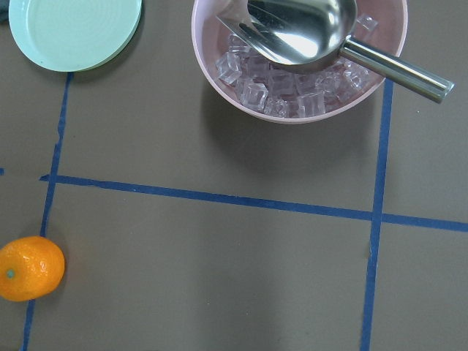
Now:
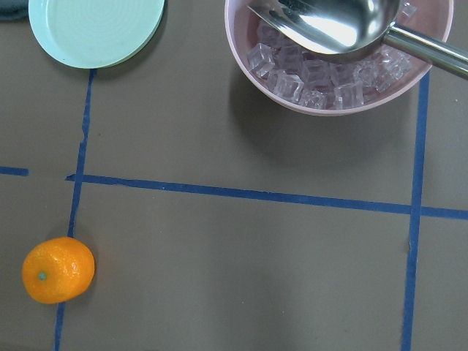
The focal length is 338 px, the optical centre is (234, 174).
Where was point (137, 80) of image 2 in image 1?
[112, 84]
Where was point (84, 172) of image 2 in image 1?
[58, 173]
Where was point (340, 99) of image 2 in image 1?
[303, 107]
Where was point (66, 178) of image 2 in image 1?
[40, 178]
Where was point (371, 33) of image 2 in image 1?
[331, 45]
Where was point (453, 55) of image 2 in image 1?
[403, 69]
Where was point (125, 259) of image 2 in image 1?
[95, 260]
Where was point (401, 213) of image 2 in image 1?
[362, 219]
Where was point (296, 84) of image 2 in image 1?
[262, 92]
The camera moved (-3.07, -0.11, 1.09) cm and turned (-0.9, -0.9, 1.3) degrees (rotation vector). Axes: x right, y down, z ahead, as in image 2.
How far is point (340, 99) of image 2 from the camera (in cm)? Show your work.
In image 1: (303, 107)
Lens distortion: small
Without the rotation = (303, 107) rotated by (0.9, 0.9, -1.3) degrees = (307, 100)
Parallax in x = 307 - 340 = -33 px
Pixels from centre = 307 - 234 = 73 px
Depth = (focal length * move right - pixels from centre * move ahead) / parallax = (338 * (-3.07) - 73 * 1.09) / (-33) = (-1037.66 - 79.57) / (-33) = -1117.23 / (-33) = 33.9 cm
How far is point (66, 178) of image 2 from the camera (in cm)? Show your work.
In image 1: (40, 178)
Lens distortion: small
Without the rotation = (40, 178) rotated by (0.9, 0.9, -1.3) degrees = (47, 177)
Parallax in x = 47 - 66 = -19 px
Pixels from centre = 47 - 234 = -187 px
Depth = (focal length * move right - pixels from centre * move ahead) / parallax = (338 * (-3.07) - (-187) * 1.09) / (-19) = (-1037.66 - (-203.83)) / (-19) = -833.83 / (-19) = 43.9 cm
